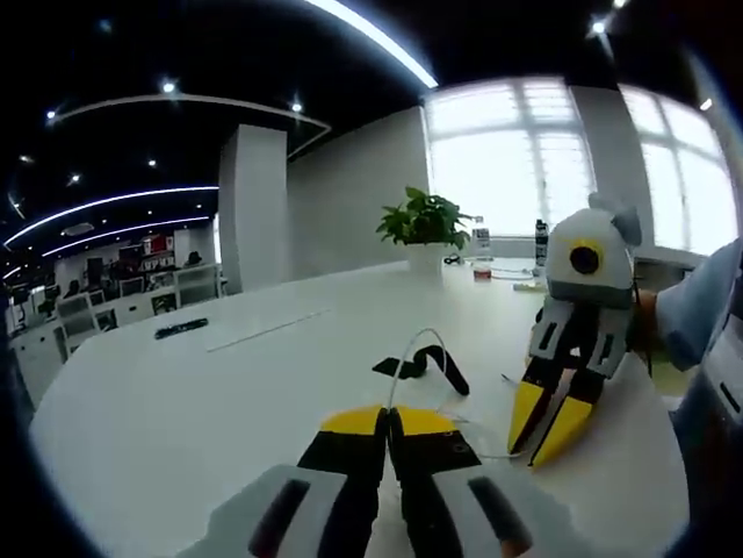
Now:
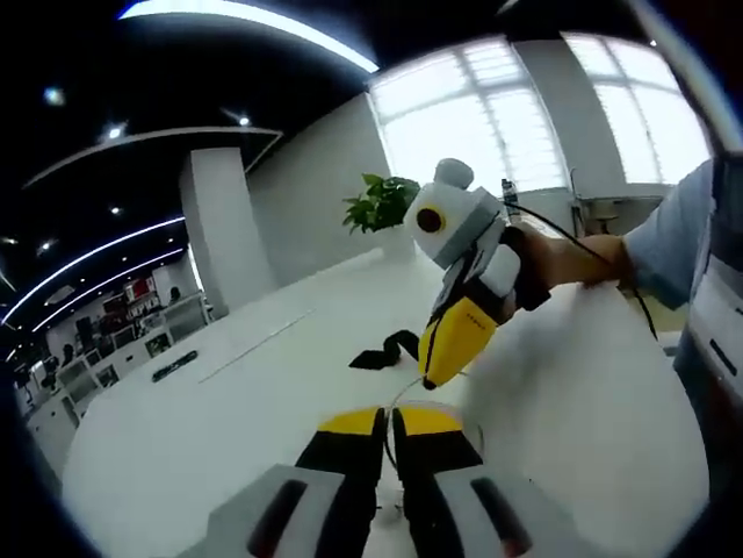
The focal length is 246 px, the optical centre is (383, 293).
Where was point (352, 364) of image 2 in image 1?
[375, 368]
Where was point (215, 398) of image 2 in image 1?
[221, 370]
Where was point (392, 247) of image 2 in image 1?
[420, 263]
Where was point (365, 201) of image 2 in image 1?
[402, 213]
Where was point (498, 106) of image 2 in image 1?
[545, 146]
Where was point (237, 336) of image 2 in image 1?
[252, 315]
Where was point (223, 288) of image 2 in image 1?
[241, 266]
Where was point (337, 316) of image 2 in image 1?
[359, 319]
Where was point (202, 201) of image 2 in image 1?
[240, 176]
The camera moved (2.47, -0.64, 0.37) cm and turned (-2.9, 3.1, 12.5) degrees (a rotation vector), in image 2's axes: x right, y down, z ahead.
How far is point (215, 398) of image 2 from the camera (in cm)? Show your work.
In image 1: (221, 370)
Lens distortion: too large to triangulate
Depth by eye ≈ 25.1 cm
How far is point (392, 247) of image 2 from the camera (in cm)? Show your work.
In image 1: (420, 263)
Lens distortion: small
With the camera's turn undone = (420, 263) rotated by (2.9, -3.1, -12.5) degrees = (398, 245)
Parallax in x = 398 − 392 = 6 px, too small to triangulate
Depth by eye ≈ 92.7 cm
